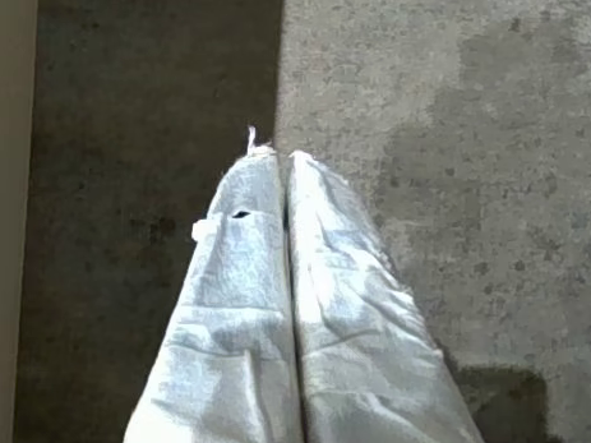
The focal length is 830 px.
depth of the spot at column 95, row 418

0.563m

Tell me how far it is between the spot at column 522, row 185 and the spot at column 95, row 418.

0.332m

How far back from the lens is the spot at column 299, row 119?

0.562m

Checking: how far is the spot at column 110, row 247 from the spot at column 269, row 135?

0.132m

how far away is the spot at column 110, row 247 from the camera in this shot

0.557m

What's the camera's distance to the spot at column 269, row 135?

0.559m

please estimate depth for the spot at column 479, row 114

0.572m

